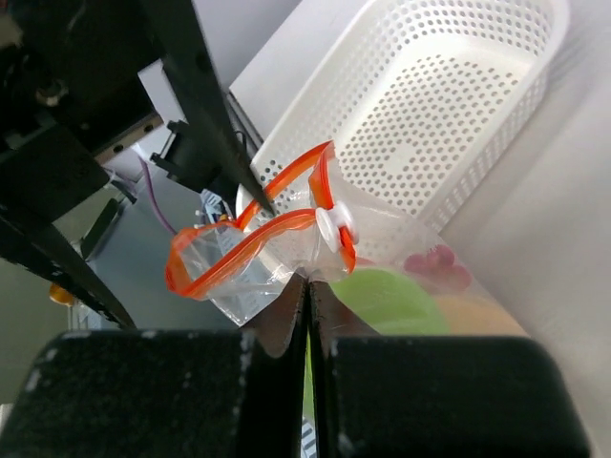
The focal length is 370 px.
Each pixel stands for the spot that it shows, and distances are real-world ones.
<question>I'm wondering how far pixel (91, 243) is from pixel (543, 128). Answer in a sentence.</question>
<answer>They're about 98 cm apart.</answer>
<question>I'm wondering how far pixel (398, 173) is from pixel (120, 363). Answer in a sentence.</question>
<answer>They're about 43 cm apart.</answer>
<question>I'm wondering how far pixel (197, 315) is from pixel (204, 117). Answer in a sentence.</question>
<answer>They're about 47 cm apart.</answer>
